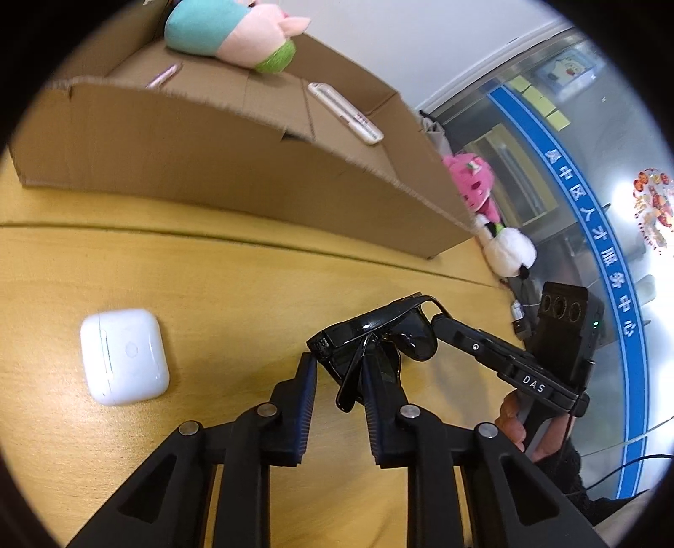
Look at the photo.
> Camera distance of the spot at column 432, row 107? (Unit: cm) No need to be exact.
83 cm.
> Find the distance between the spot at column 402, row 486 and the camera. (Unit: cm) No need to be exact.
17 cm.
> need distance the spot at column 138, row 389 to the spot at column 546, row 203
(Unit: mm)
About 1015 mm apart.
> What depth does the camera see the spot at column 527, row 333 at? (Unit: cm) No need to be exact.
Approximately 56 cm.
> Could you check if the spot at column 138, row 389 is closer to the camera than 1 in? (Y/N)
N
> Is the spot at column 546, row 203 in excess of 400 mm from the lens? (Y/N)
Y
